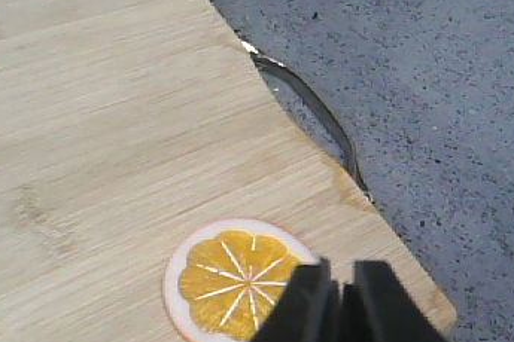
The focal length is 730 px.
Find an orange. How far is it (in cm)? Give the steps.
Position in the image: (228, 271)
Opposite edges: (181, 334), (271, 224)
Apparent size = √((271 - 181)² + (334 - 224)²) = 142 px
True size ≈ 5.4 cm
Distance from the camera = focal length · true size / apparent size = 730 · 5.4 / 142 = 27.8 cm
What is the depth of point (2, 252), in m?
0.258
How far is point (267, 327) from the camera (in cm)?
9.8
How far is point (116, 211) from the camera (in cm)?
27.8
